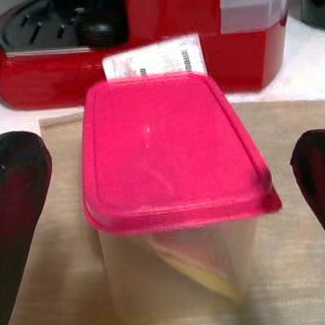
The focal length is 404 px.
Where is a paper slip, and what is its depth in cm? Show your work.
Location: (157, 57)
Endpoints: (102, 61), (201, 54)
Apparent size = sqrt((201 - 102)^2 + (61 - 54)^2) = 99 px
Real size: about 7.2 cm
Depth = focal length * real size / apparent size = 404 * 7.2 / 99 = 29.4 cm
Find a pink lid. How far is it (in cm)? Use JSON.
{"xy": [170, 171], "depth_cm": 13.7}
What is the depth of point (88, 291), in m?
0.170
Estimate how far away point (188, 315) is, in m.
0.157
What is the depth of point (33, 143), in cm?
9.3
